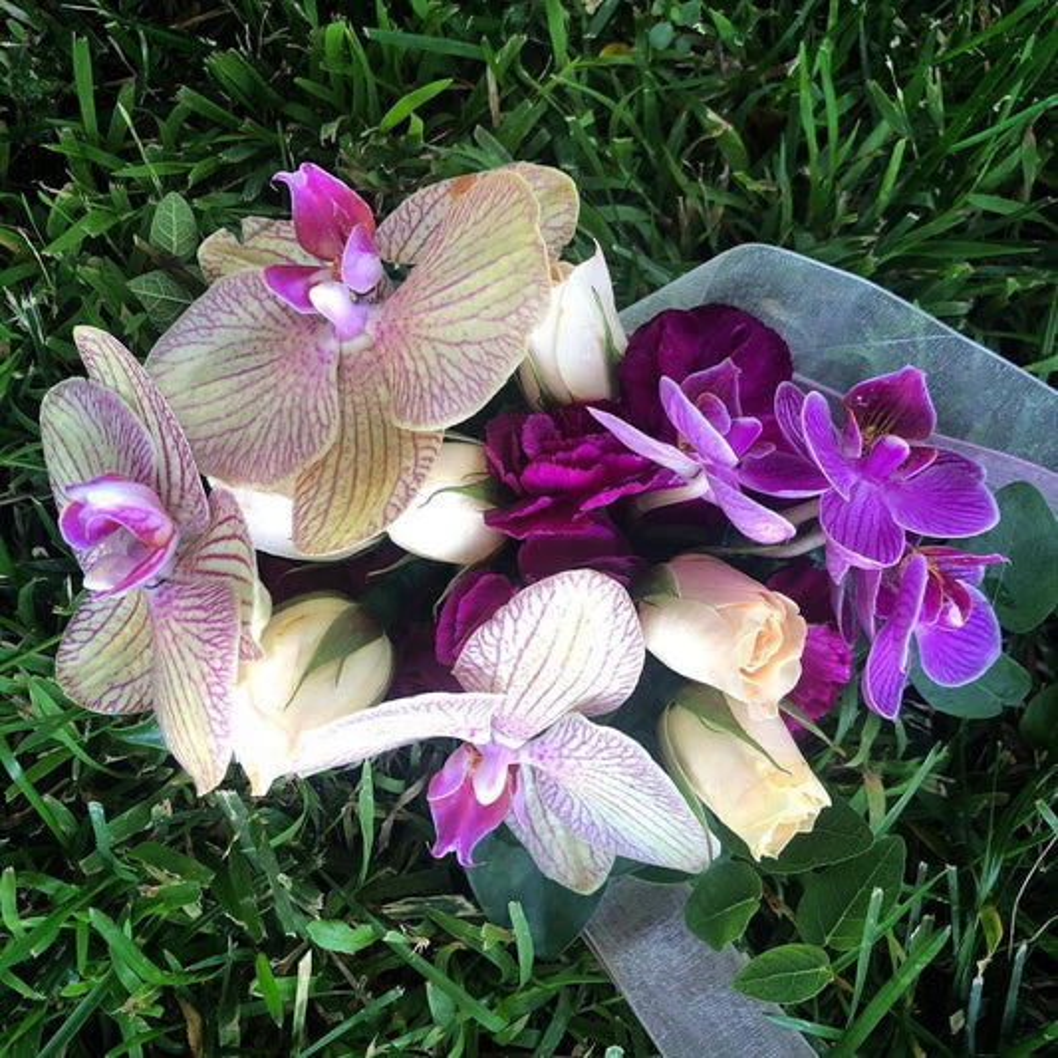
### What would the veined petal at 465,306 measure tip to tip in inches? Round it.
2

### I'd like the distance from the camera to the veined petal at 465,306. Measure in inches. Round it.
14

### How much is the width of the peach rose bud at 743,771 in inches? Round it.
1

